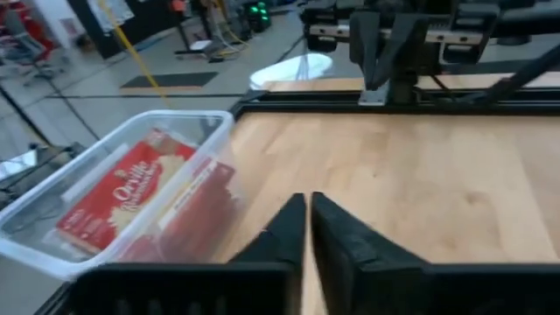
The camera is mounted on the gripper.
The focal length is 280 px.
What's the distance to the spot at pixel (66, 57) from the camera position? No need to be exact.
Looks like 4.97 m.

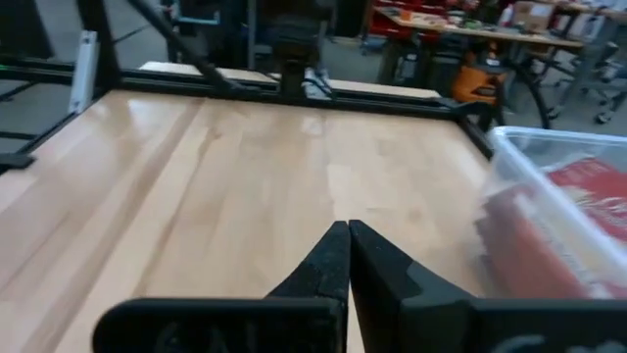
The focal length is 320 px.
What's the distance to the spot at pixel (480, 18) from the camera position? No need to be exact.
Looks like 2.93 m.

